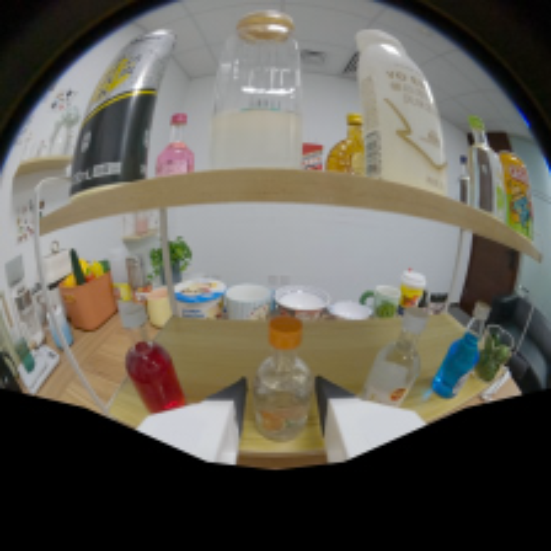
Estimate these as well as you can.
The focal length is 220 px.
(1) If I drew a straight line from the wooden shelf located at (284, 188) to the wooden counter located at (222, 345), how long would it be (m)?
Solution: 0.220 m
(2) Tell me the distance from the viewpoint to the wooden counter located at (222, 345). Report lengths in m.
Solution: 0.242 m
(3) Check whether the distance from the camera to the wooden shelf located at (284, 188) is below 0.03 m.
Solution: no
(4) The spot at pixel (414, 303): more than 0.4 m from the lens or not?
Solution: yes
